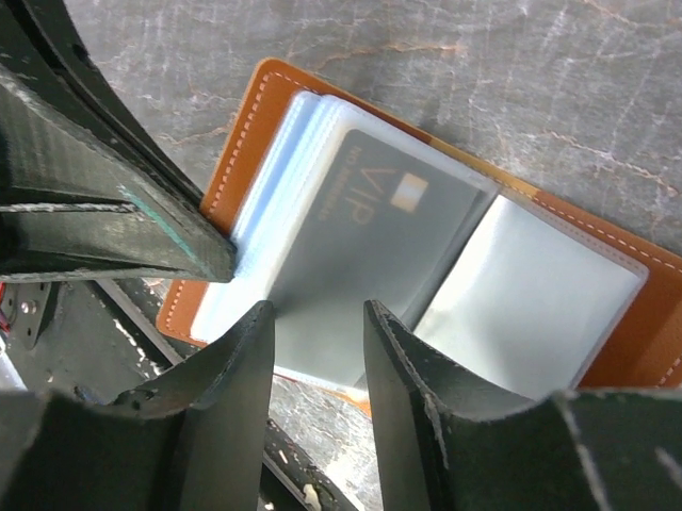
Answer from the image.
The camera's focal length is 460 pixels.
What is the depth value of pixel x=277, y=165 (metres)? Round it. ~0.13 meters
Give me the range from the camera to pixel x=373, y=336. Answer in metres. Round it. ~0.11 meters
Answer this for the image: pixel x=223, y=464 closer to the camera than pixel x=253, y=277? yep
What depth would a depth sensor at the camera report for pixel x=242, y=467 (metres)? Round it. ~0.08 meters
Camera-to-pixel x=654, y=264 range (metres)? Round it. ~0.12 meters
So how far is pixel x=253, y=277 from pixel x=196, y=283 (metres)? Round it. ~0.02 meters
